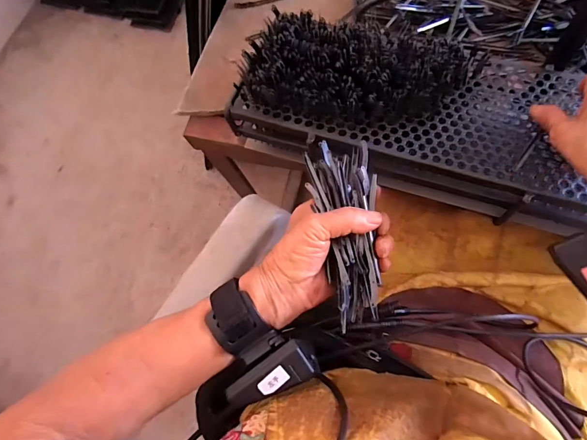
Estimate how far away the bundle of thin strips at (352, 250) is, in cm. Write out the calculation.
Edges: (321, 140), (361, 320)
True span ≈ 16.1 cm
Span in the image = √((361 - 321)² + (320 - 140)²) = 184 px
Focal length ≈ 360 px
Depth = focal length · true span / span in the image = 360 · 16.1 / 184 = 31.5 cm
